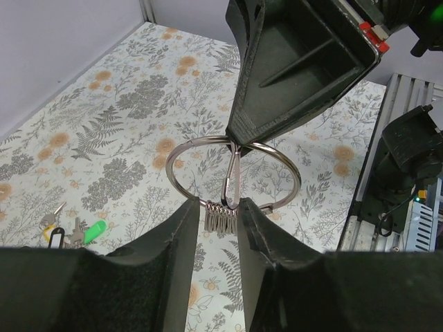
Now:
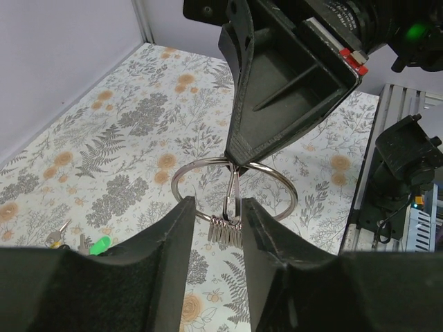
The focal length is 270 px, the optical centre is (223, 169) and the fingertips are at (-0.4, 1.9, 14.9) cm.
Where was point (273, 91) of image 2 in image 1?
[282, 67]
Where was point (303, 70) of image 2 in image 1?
[317, 45]
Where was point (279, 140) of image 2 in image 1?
[286, 119]
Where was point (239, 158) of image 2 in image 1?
[241, 137]
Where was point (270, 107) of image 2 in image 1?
[278, 84]
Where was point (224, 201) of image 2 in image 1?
[223, 184]
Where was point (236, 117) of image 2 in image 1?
[240, 92]
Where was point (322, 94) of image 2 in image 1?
[335, 73]
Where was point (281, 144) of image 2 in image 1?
[287, 126]
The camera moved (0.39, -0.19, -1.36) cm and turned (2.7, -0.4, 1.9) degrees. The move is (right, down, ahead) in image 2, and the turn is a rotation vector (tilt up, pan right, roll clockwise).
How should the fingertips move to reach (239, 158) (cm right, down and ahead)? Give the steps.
Same point in image 1: (241, 137)
Lens distortion: small
Without the rotation = (241, 137) rotated by (-2.7, 0.4, -1.9) degrees = (242, 149)
Shift in y = 149 − 158 = -9 px, too small to triangulate
Depth by eye ≈ 14.1 cm
Right of the camera = (x − centre x) × depth / focal length = (239 − 223) × 14.1 / 270 = 0.8 cm
Down from the camera = (y − centre y) × depth / focal length = (158 − 169) × 14.1 / 270 = -0.6 cm
From the fingertips = (right, down, depth) − fingertips = (0.8, -0.6, 14.1) − (-0.4, 1.9, 14.9) = (1.2, -2.5, -0.8) cm
Between the fingers? no
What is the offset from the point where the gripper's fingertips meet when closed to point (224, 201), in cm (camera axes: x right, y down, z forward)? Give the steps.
Same point in image 1: (223, 184)
Lens distortion: small
Without the rotation = (223, 184) rotated by (-2.7, 0.4, -1.9) degrees = (226, 197)
Shift in y = 197 − 201 = -4 px, too small to triangulate
Depth by eye ≈ 15.5 cm
Right of the camera = (x − centre x) × depth / focal length = (224 − 223) × 15.5 / 270 = 0.1 cm
Down from the camera = (y − centre y) × depth / focal length = (201 − 169) × 15.5 / 270 = 1.8 cm
From the fingertips = (right, down, depth) − fingertips = (0.1, 1.8, 15.5) − (-0.4, 1.9, 14.9) = (0.5, -0.1, 0.6) cm
Between the fingers? yes
